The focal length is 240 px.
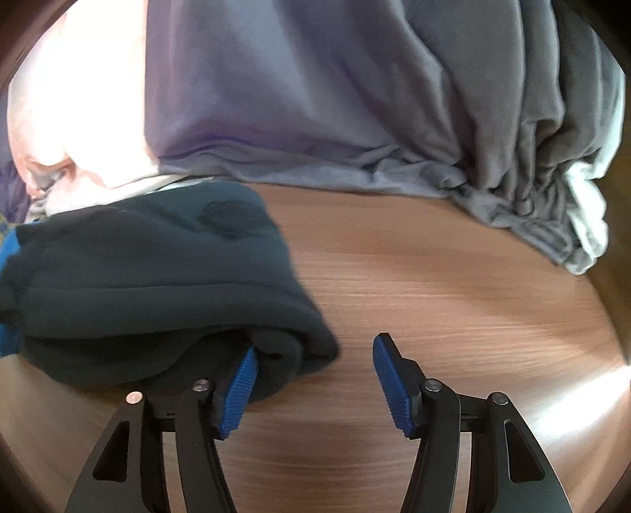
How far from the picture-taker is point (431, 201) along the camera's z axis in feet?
1.12

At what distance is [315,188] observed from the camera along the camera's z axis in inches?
13.21

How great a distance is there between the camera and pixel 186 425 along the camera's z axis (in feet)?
0.17

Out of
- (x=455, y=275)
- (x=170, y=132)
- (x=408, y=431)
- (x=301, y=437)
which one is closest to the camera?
(x=408, y=431)

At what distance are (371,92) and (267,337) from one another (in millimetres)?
336

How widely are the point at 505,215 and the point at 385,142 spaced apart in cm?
22.6

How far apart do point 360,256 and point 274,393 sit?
0.519 ft

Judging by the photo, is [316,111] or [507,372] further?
[316,111]

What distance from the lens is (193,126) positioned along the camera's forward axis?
258 millimetres

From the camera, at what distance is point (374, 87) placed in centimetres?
25.8

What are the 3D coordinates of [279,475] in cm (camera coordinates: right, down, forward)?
(-2.3, 12.2, 10.6)

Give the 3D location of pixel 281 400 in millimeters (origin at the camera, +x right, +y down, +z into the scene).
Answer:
(-23, 85, 143)

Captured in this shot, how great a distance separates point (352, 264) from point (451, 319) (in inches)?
4.23

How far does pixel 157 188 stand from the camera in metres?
0.33

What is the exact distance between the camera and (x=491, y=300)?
20.5 cm

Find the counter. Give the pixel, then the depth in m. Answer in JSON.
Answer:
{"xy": [454, 284], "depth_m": 0.219}

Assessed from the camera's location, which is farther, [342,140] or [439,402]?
[342,140]

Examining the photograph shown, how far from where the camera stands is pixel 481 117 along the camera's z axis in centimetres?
20.6
